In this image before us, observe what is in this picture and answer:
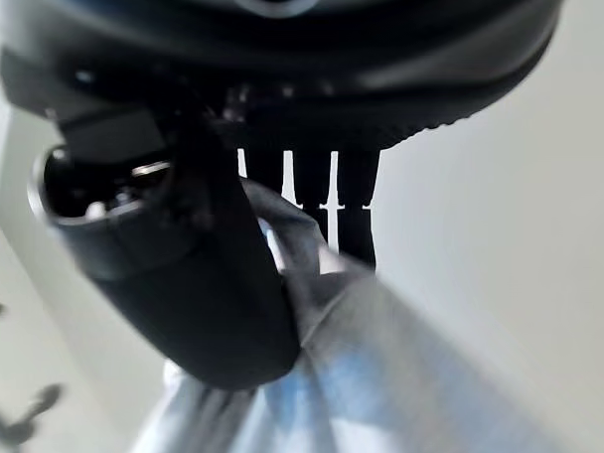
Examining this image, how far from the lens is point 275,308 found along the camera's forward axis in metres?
0.077

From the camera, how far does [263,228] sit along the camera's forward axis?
10.0cm

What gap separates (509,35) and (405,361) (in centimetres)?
8.0

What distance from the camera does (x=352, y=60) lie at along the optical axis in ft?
0.180

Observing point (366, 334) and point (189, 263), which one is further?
point (366, 334)

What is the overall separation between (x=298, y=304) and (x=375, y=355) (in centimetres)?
2.6

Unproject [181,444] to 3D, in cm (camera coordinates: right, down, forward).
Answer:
(-3.3, 6.0, 7.9)

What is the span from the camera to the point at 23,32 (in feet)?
0.154

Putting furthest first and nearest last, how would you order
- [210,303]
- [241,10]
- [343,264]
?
[343,264]
[210,303]
[241,10]

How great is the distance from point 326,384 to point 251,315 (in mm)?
30

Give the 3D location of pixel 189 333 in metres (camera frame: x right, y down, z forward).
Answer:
(-0.027, 0.026, 0.071)

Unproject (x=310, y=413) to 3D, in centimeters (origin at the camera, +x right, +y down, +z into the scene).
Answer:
(0.2, 5.1, 7.9)

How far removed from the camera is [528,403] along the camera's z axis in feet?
1.146

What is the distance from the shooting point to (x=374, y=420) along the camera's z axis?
76mm

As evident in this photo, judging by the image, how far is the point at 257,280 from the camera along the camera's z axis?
2.83 inches

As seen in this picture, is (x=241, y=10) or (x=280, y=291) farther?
(x=280, y=291)

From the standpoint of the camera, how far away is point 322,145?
8.8 centimetres

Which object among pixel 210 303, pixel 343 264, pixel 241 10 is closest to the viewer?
pixel 241 10

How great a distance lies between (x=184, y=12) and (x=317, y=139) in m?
0.042

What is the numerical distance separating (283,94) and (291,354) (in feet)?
0.218

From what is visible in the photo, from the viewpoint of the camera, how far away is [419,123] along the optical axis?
75 millimetres

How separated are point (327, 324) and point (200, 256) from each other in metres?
0.043
